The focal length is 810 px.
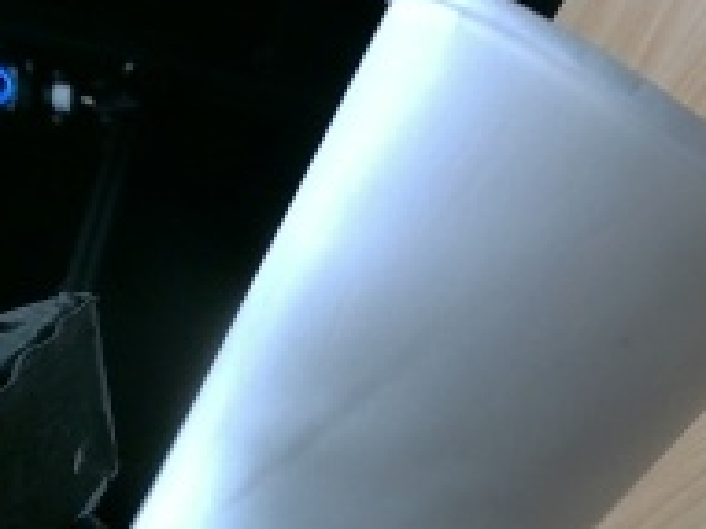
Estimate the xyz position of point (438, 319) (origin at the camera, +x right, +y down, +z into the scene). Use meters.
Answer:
(0.008, 0.005, 0.078)

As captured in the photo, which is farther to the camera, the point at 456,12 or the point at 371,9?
the point at 371,9

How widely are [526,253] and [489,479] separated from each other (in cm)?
2.4

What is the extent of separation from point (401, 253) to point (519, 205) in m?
0.013

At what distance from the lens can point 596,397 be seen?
0.079 metres

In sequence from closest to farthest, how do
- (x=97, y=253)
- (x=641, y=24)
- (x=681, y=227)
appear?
1. (x=681, y=227)
2. (x=641, y=24)
3. (x=97, y=253)

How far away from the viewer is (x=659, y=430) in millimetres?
89

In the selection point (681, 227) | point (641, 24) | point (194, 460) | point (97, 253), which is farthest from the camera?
point (97, 253)

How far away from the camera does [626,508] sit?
347mm

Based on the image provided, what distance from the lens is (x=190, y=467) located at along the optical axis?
95 millimetres

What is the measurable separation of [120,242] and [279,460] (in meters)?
1.415

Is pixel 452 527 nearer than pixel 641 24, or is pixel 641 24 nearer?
pixel 452 527

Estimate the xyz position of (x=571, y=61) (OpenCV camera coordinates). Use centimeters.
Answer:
(2.0, -1.8, 7.1)

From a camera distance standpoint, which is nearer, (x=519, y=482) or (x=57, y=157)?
(x=519, y=482)

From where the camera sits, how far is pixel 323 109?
4.842ft

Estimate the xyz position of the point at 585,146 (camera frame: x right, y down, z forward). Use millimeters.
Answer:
(21, -11, 71)

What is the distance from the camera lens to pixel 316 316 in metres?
0.085

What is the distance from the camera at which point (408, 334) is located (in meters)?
0.080

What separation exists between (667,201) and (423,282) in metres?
0.024

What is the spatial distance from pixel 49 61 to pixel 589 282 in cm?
148.9

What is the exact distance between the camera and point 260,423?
0.088 meters

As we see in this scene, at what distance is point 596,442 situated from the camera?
0.082m

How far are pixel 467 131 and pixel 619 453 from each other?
0.127ft
